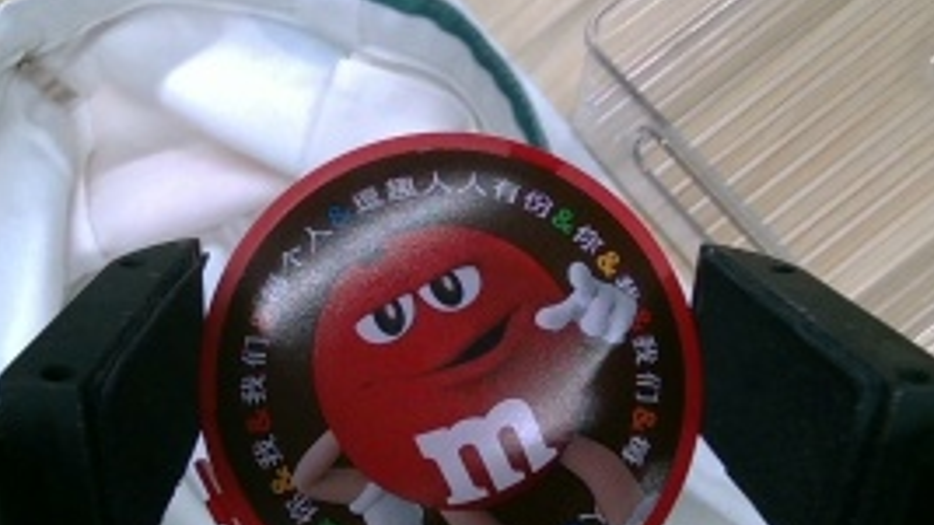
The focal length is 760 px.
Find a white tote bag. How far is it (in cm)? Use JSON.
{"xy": [183, 75], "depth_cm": 29.0}
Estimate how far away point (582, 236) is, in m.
0.097
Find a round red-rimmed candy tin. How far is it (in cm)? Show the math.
Location: (453, 386)
Opposite edges: (203, 378), (696, 391)
Apparent size = sqrt((696 - 203)**2 + (391 - 378)**2) = 493 px
Physical size ~ 6.3 cm
Depth = focal length * physical size / apparent size = 760 * 6.3 / 493 = 9.7 cm
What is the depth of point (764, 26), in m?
0.307
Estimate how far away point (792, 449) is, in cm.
8.3
